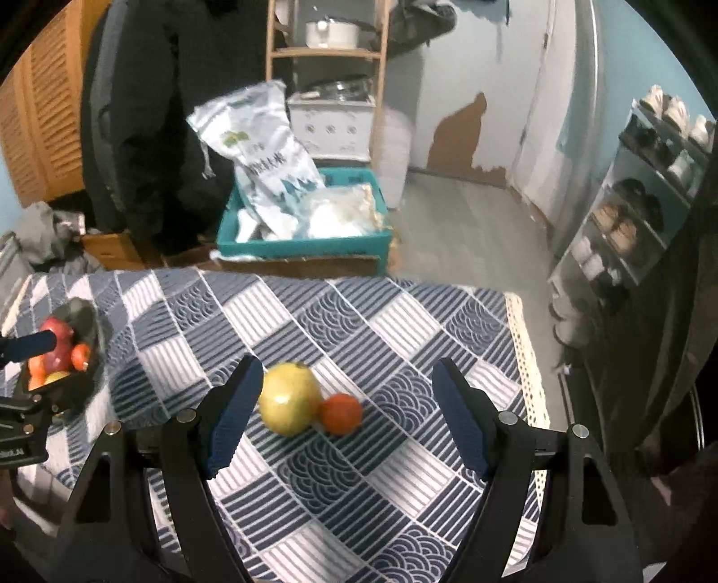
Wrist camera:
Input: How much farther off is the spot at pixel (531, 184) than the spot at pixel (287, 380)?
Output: 105.2 cm
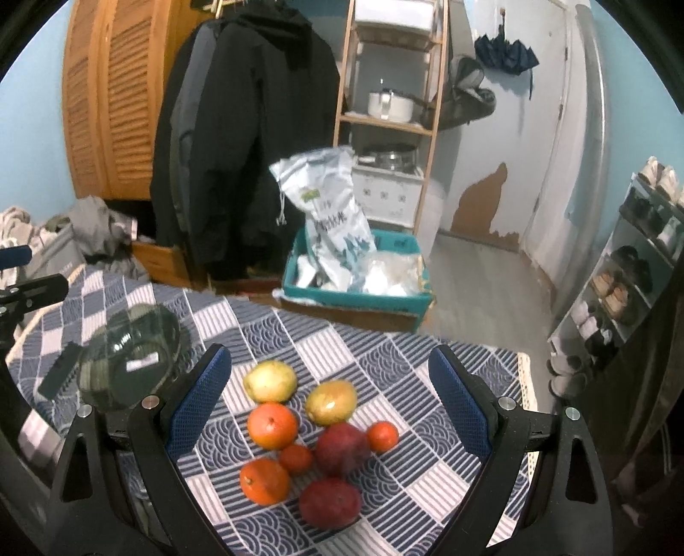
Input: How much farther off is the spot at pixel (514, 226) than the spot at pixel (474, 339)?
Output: 50.9 cm
